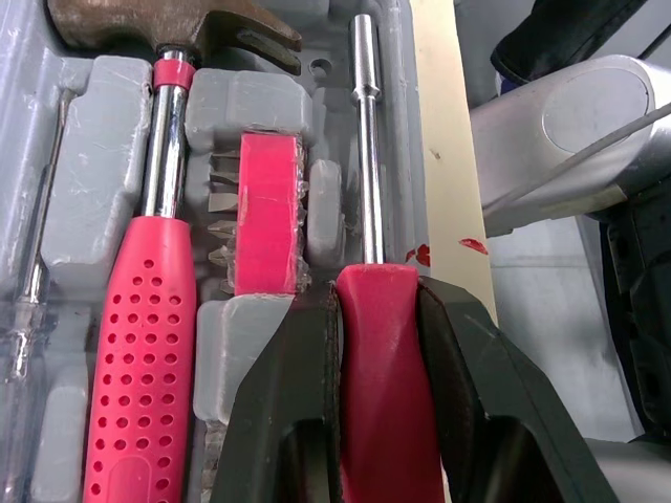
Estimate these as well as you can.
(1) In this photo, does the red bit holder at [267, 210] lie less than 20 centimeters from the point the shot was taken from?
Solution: Yes
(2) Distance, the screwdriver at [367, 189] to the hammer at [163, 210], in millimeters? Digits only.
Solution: 56
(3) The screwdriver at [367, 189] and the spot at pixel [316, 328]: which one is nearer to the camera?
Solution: spot at pixel [316, 328]
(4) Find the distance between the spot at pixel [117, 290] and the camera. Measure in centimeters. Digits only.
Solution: 10.1
